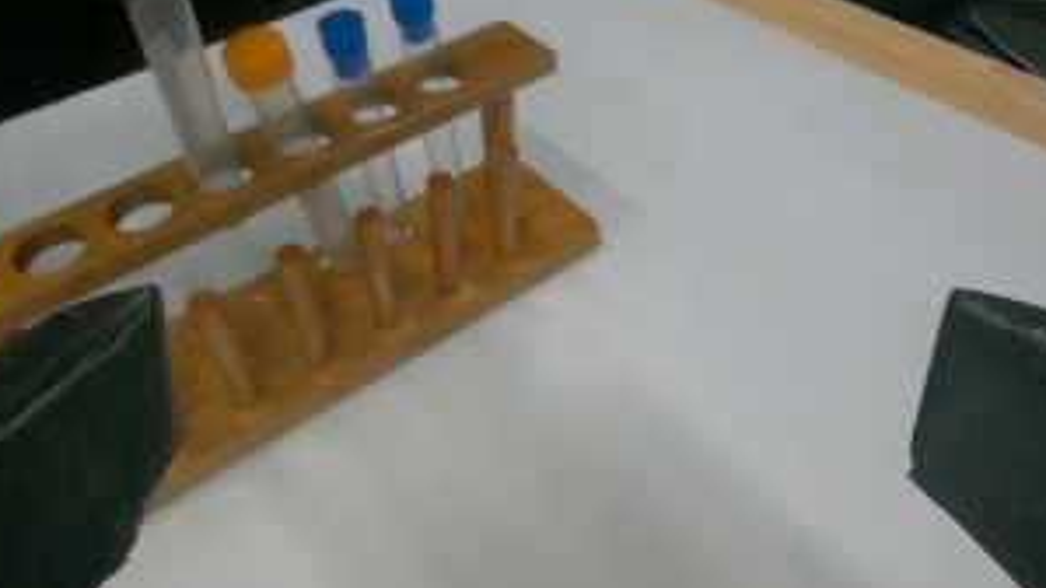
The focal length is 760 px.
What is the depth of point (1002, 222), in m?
0.341
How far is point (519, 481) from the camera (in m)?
0.267
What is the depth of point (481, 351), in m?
0.308
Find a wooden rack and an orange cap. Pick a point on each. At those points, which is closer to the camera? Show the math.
Wooden rack: pixel (281, 341), depth ≈ 29.8 cm
Orange cap: pixel (257, 54), depth ≈ 23.5 cm
Compare the depths: 23.5 < 29.8
Closer to the camera: orange cap
